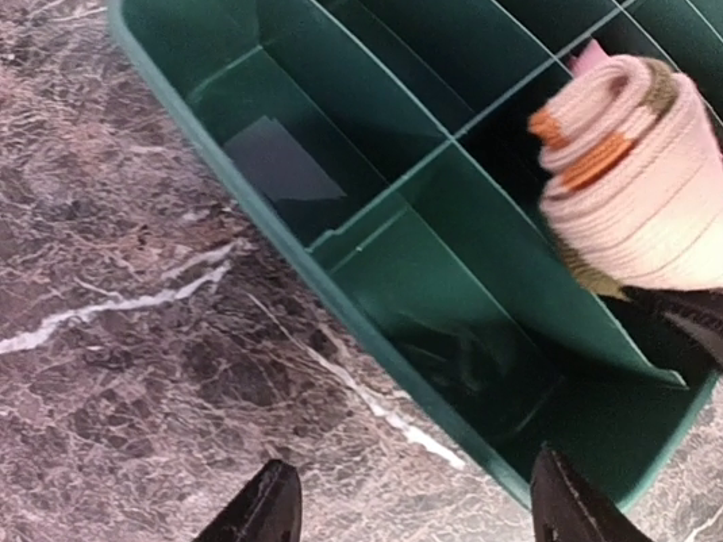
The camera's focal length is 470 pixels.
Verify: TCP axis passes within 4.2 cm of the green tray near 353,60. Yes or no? no
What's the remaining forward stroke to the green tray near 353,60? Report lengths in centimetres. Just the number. 10.4
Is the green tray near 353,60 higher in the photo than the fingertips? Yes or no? yes
